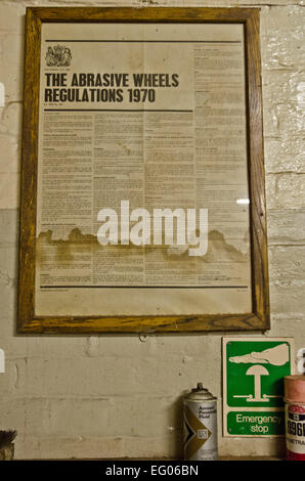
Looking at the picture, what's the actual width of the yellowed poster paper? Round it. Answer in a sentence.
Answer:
Width-wise, the yellowed poster paper comes in at 0.4 meters.
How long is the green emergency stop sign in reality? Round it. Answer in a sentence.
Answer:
Measured along its longest side, the green emergency stop sign is about 0.2 meters.
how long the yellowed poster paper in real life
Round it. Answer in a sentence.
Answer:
Measured end to end, the yellowed poster paper is approximately 0.6 meters.
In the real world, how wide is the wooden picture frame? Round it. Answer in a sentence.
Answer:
The span of the wooden picture frame from edge to edge is 0.5 meters.
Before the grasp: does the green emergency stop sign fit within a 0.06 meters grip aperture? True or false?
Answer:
false
